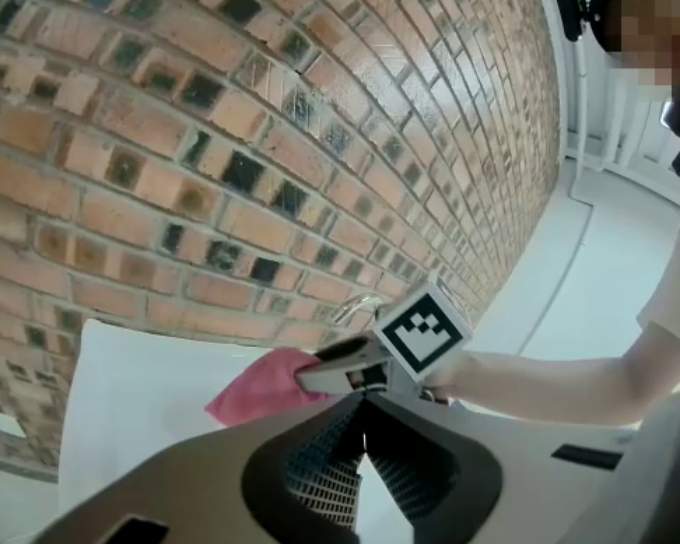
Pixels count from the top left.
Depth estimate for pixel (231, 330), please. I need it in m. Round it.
0.37 metres
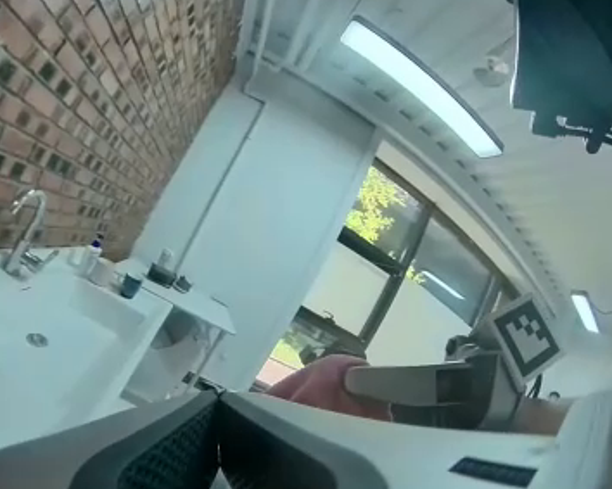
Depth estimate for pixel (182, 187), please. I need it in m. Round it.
1.82 metres
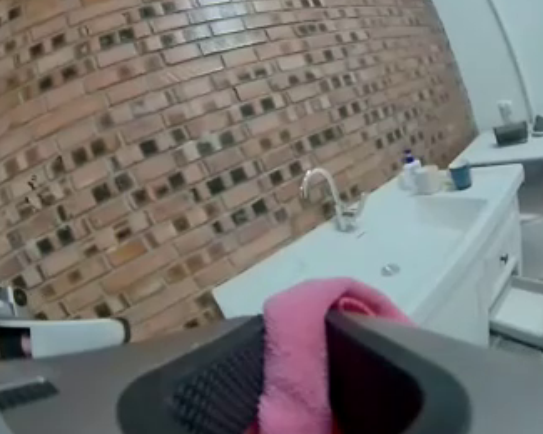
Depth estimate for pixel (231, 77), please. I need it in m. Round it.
0.74 metres
